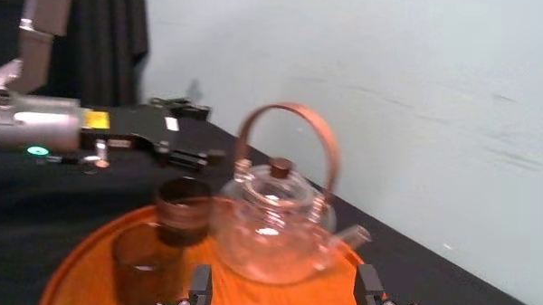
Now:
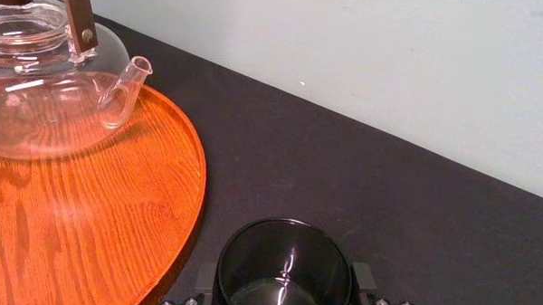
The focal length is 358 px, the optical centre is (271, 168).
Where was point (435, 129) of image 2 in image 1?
out of view
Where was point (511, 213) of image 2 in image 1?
out of view
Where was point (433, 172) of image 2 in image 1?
out of view
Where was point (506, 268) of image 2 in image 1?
out of view
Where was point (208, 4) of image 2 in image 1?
[371, 170]
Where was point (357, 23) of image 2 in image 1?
[506, 211]
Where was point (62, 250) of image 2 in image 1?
out of view
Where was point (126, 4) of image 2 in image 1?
[297, 155]
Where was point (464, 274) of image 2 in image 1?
out of view
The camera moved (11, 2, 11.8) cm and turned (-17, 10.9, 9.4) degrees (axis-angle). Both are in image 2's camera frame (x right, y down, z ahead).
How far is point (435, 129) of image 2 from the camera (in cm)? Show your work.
Same point in image 1: out of view, so can't triangulate
Depth by eye: about 35.7 cm
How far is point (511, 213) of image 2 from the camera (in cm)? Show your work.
Same point in image 1: out of view, so can't triangulate
Depth by eye: about 30.9 cm
